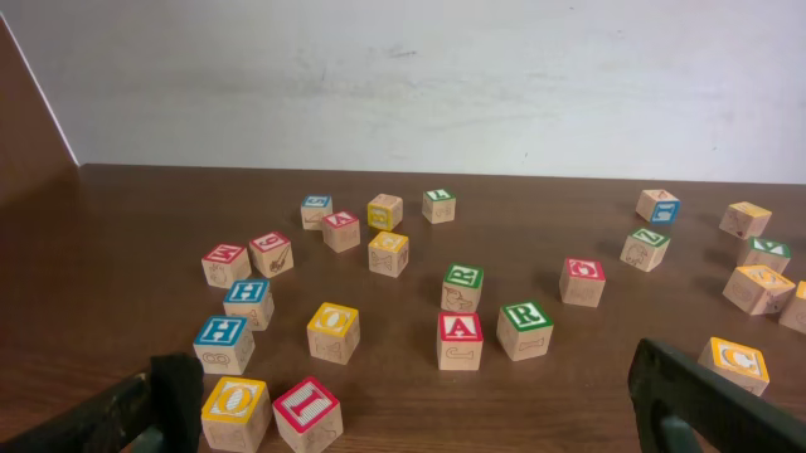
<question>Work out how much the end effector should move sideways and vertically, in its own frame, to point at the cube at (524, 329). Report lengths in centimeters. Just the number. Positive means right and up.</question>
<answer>[8.9, -12.7]</answer>
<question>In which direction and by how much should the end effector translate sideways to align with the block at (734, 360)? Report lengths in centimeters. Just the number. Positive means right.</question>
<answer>22.7</answer>
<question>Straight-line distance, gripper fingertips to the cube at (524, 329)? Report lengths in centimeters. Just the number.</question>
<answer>22.7</answer>
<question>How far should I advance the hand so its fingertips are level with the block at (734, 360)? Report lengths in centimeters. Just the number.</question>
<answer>13.8</answer>
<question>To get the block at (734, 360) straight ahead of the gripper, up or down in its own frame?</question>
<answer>down</answer>
